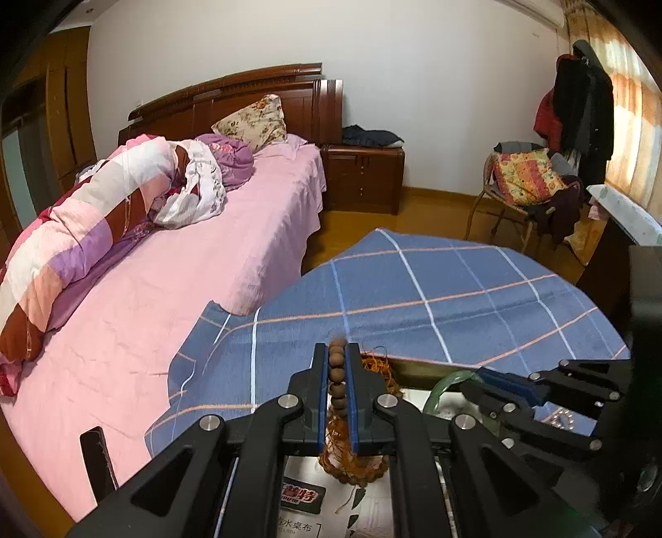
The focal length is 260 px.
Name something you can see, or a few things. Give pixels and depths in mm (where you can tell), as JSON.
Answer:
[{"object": "open metal box", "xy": [413, 366], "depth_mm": 181}, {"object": "green bracelet", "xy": [449, 383]}, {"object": "nightstand", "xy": [364, 178], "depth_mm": 1545}, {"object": "pink sheet", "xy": [166, 289], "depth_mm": 499}]

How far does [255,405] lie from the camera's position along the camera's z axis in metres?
0.18

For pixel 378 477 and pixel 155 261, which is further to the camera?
pixel 155 261

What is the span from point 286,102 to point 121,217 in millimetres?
1331

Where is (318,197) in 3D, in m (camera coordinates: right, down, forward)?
(-0.079, -0.475, 1.306)

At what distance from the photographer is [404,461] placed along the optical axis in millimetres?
49

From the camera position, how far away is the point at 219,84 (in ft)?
4.19

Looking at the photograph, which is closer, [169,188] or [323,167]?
[169,188]

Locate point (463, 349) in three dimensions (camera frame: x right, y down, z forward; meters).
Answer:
(0.132, 0.064, 0.229)

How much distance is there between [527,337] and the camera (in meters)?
0.23

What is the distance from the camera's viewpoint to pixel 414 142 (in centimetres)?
170.3

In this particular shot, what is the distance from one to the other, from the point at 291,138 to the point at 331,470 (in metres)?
1.67

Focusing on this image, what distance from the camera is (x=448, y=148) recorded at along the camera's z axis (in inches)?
66.82

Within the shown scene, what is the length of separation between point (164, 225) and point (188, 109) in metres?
1.41

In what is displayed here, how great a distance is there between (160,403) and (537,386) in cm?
46.2

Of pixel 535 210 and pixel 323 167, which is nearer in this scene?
pixel 535 210

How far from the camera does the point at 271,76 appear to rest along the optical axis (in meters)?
1.27

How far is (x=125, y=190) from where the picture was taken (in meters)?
0.53
